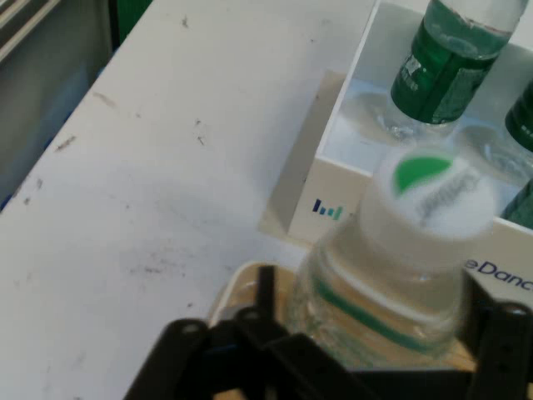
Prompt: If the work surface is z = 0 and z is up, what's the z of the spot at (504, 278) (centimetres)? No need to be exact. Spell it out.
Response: Four centimetres

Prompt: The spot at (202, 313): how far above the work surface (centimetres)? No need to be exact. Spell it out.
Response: Zero centimetres

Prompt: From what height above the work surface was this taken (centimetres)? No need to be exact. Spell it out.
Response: Twenty-nine centimetres

